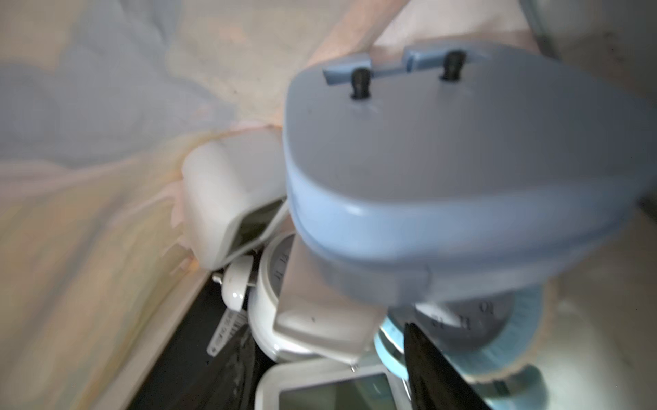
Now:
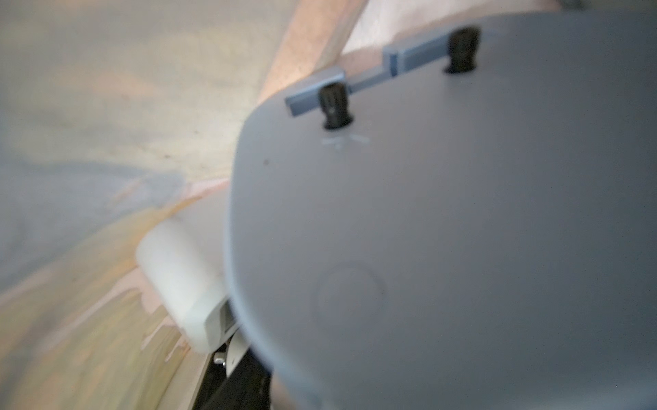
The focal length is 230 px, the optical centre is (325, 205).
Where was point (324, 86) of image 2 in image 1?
[356, 69]
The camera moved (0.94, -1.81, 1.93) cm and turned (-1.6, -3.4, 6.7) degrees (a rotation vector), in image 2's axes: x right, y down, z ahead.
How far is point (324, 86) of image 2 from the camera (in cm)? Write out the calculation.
In image 1: (356, 69)
Lens distortion: small, but non-square pixels can throw off triangulation
Estimated depth ~ 5.5 cm
